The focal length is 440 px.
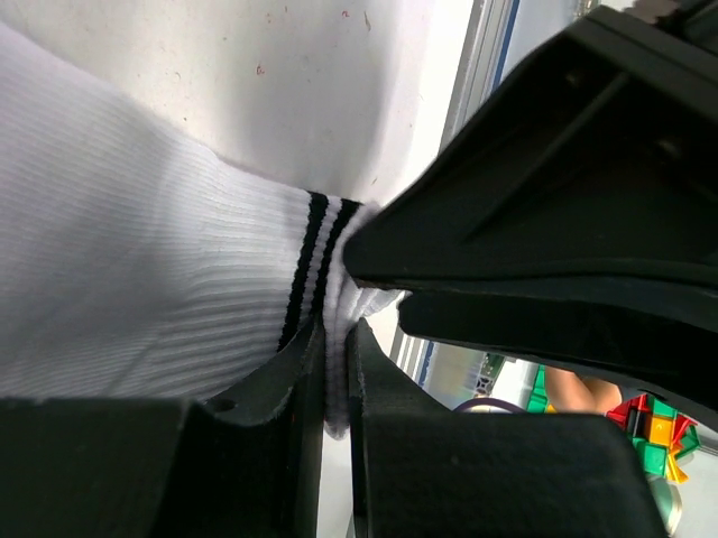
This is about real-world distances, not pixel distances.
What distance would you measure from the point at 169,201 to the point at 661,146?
0.102m

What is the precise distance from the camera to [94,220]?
0.078m

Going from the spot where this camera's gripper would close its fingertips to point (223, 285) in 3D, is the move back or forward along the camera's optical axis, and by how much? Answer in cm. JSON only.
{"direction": "back", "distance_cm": 3.8}

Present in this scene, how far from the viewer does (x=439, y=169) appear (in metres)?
0.117

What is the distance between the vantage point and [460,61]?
0.238 meters

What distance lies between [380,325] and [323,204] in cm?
11.6

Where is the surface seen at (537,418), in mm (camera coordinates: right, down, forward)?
(14, 11, 33)

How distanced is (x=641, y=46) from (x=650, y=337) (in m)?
0.075

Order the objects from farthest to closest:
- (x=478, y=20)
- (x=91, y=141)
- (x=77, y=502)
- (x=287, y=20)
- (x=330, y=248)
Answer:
(x=478, y=20)
(x=330, y=248)
(x=287, y=20)
(x=91, y=141)
(x=77, y=502)

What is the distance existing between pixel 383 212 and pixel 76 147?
7.5cm

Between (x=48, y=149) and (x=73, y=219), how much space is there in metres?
0.012

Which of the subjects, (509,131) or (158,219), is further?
(509,131)

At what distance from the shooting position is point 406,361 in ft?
0.978

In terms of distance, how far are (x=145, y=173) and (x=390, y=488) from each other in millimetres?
77

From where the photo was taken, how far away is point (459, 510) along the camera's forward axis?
0.029m

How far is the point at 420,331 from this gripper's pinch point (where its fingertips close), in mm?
28

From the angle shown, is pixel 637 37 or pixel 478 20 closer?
pixel 637 37

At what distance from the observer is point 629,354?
12.0cm

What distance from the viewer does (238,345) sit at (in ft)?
0.392

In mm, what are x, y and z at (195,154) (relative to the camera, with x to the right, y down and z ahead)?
(-35, -25, 94)

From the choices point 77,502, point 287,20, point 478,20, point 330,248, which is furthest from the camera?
point 478,20

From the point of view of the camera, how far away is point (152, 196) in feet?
0.285

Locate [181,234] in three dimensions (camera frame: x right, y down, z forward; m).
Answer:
(-0.038, -0.008, 0.096)

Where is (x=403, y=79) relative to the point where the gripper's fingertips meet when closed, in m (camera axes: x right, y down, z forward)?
(0.025, -0.097, 0.030)

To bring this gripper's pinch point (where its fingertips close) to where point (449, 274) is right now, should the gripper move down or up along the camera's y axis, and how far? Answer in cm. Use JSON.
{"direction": "up", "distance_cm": 1.7}

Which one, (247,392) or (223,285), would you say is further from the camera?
(223,285)

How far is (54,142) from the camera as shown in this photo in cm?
6.9
